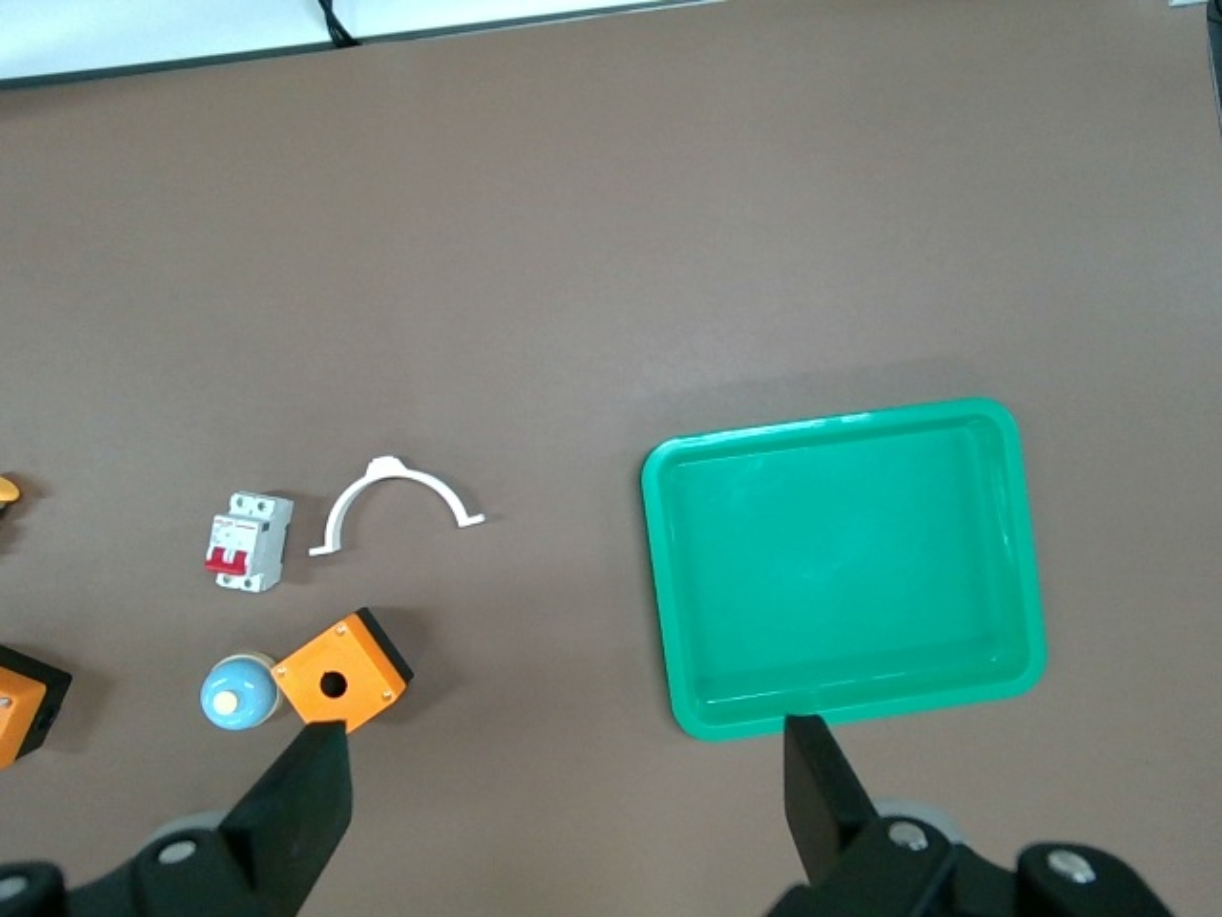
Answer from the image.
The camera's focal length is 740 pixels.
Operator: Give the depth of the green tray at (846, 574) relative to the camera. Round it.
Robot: I'd estimate 66 centimetres.
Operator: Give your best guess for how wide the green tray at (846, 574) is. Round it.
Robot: I'd put it at 33 centimetres.
